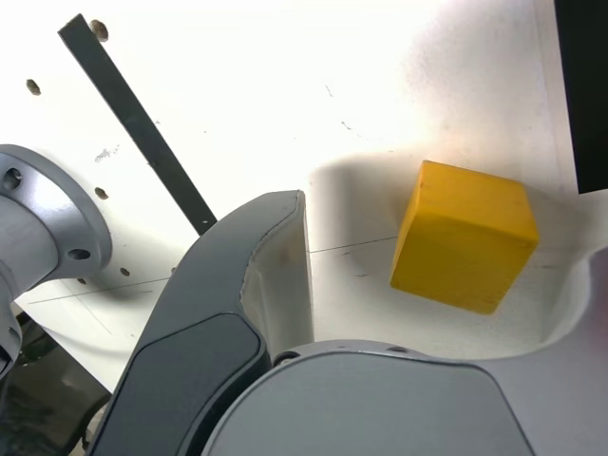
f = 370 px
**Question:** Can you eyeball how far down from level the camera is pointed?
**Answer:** approximately 50 degrees

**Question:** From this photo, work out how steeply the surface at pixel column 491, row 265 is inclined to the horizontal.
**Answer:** approximately 6 degrees

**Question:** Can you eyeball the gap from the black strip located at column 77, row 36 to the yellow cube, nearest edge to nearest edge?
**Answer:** approximately 11.0 centimeters

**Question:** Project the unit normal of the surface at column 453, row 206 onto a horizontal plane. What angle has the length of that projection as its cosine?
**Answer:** approximately 3 degrees

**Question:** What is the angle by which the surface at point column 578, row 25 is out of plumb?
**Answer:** approximately 90 degrees

